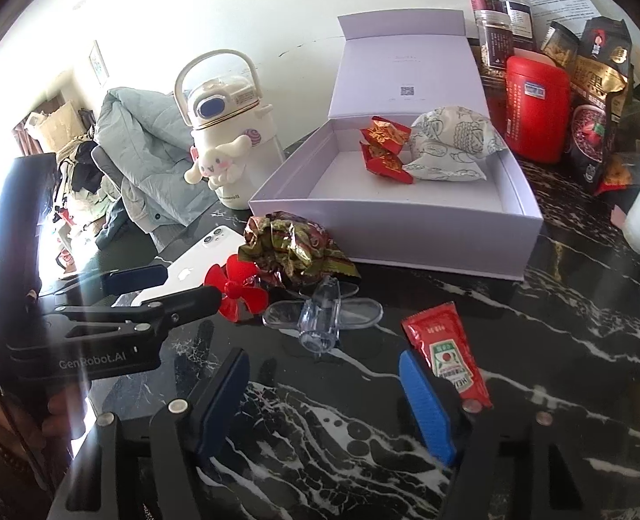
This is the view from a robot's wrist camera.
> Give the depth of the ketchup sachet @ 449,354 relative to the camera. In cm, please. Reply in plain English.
Looking through the camera, the ketchup sachet @ 449,354 is about 13.9 cm away.
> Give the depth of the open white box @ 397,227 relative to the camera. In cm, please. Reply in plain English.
Looking through the camera, the open white box @ 397,227 is about 18.1 cm away.
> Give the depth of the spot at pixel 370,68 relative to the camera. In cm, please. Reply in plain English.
Looking through the camera, the spot at pixel 370,68 is about 34.5 cm away.
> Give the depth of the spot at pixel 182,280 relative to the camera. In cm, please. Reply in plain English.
Looking through the camera, the spot at pixel 182,280 is about 24.9 cm away.
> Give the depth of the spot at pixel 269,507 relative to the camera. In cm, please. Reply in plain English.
Looking through the camera, the spot at pixel 269,507 is about 10.2 cm away.
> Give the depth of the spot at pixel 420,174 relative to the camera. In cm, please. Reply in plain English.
Looking through the camera, the spot at pixel 420,174 is about 26.4 cm away.
